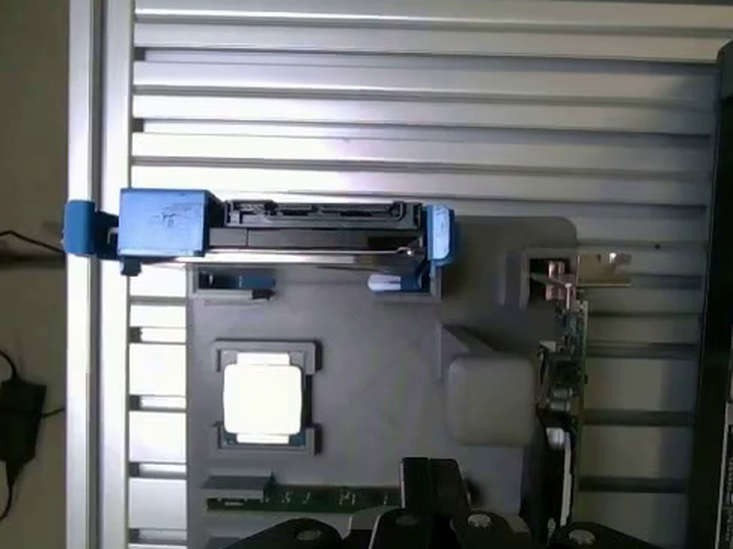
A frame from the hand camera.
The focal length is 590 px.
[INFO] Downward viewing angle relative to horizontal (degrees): 87 deg
